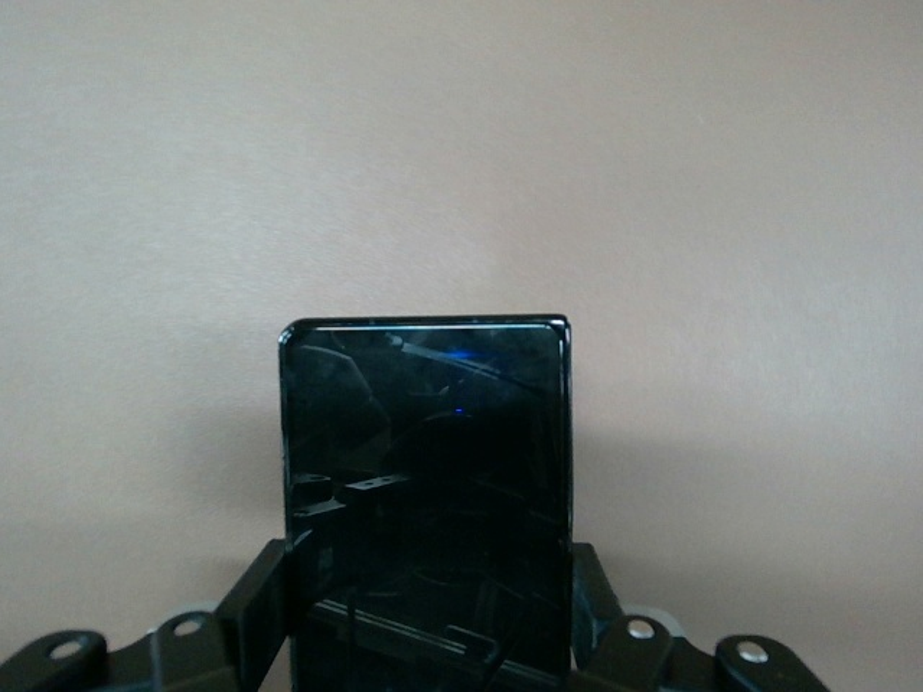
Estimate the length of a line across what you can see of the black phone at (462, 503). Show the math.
Real span ≈ 6.7 cm
Opposite edges: (286, 507), (571, 502)
Span in pixels = √((571 - 286)² + (507 - 502)²) = 285 px
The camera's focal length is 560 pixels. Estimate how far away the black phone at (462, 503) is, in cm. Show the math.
Distance = focal length · real span / span in pixels = 560 · 6.7 / 285 = 13.2 cm
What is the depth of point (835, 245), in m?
0.214
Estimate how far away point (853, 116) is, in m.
0.214
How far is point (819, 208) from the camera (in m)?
0.213
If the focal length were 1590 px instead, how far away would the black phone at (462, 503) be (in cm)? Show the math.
Distance = focal length · real span / span in pixels = 1590 · 6.7 / 285 = 37.4 cm
